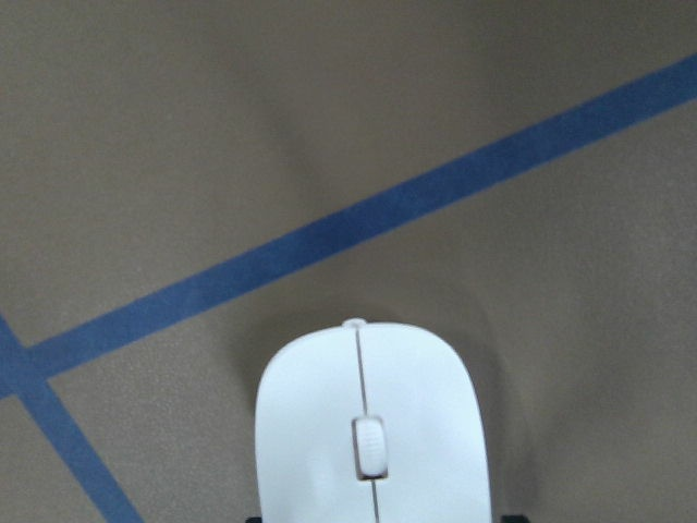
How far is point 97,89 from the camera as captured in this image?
0.413 ft

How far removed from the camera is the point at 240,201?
0.134 metres

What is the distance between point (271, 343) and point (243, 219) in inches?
1.44

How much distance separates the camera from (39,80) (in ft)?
0.409

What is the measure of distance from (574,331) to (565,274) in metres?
0.018

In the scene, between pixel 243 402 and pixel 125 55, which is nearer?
pixel 125 55

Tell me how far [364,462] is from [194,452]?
57 mm

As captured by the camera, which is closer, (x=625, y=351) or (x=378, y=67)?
(x=378, y=67)

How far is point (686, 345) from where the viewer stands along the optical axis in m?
0.149

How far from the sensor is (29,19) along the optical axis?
0.121 metres

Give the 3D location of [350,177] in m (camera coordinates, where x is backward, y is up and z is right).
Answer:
(-0.133, 0.023, 0.000)

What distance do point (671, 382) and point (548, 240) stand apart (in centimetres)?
6.2

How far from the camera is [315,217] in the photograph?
136mm

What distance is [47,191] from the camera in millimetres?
132

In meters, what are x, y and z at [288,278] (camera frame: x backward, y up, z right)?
(-0.140, -0.004, -0.017)

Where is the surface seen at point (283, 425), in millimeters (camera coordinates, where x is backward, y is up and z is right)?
(-129, -41, -17)

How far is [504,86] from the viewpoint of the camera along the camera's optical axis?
0.419ft

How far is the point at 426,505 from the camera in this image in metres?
0.131

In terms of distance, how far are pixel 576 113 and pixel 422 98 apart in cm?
4.0

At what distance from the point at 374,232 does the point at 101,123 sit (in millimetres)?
75
